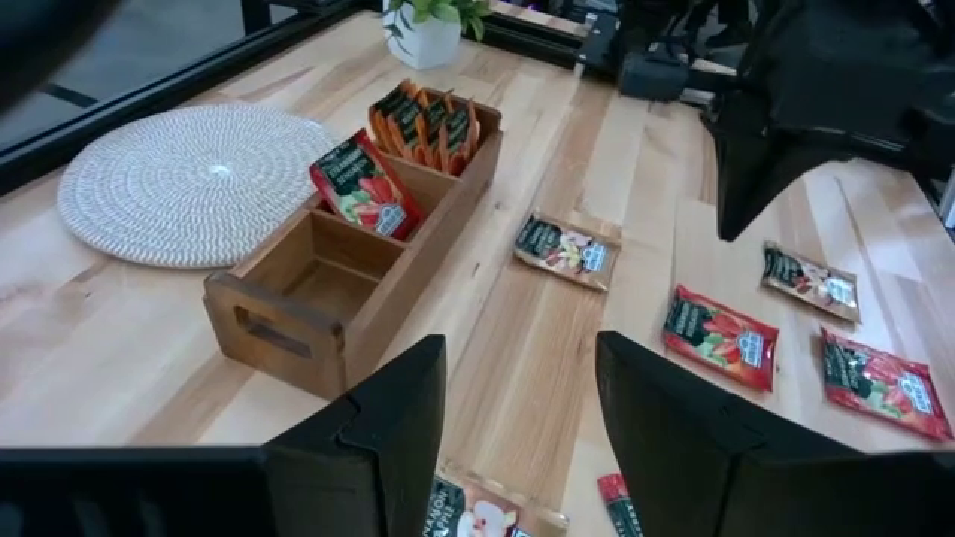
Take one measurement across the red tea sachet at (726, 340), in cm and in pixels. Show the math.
Real size ≈ 7.4 cm
Opposite edges: (669, 315), (774, 362)
Size in pixels = √((774 − 669)² + (362 − 315)²) = 115 px
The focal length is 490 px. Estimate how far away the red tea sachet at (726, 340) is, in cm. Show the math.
Depth = focal length × real size / size in pixels = 490 × 7.4 / 115 = 31.5 cm
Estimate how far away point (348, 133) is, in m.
0.444
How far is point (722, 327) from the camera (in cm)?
33.8
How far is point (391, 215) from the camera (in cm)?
33.2
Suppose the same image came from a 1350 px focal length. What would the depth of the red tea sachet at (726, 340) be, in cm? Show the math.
Depth = focal length × real size / size in pixels = 1350 × 7.4 / 115 = 86.9 cm
